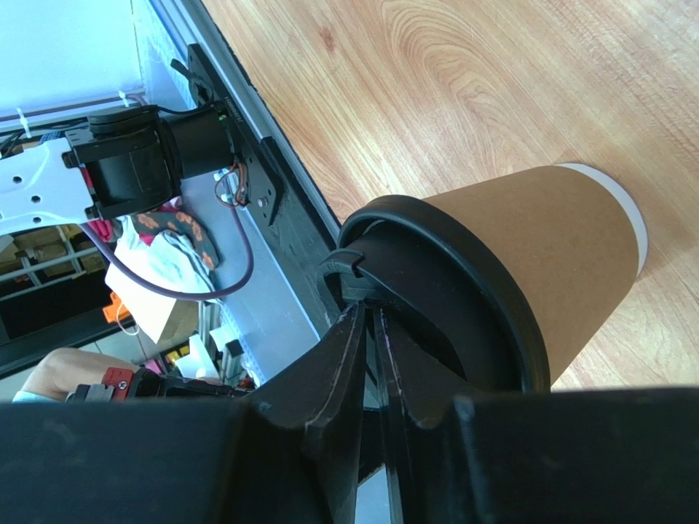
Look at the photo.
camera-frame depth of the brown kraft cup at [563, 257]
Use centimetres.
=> About 13.4cm
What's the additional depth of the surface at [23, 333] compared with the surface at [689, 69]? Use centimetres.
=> About 430.4cm
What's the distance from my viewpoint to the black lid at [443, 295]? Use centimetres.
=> About 12.0cm
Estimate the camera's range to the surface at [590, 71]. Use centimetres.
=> About 16.6cm
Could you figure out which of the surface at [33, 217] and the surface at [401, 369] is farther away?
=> The surface at [33, 217]
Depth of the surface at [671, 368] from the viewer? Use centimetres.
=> About 18.1cm
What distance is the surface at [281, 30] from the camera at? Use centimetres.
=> About 34.6cm
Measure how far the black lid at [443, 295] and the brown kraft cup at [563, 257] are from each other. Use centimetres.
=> About 4.3cm
